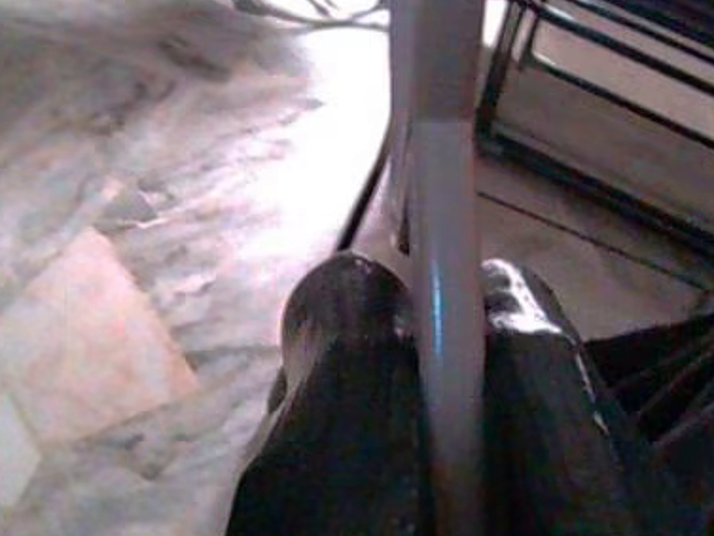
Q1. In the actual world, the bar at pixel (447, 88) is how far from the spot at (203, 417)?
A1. 85.4 cm.

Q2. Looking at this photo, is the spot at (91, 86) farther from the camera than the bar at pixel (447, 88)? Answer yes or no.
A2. Yes.

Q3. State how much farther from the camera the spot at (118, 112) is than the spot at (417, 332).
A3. 116.8 cm.

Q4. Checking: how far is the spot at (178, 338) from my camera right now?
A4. 95.4 cm.

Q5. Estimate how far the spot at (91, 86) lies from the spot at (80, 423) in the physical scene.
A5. 64.9 cm.

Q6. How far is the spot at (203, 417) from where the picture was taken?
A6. 88.5 cm.

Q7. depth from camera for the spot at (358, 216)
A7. 81.8 cm.

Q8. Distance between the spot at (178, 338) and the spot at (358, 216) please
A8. 29.6 cm.

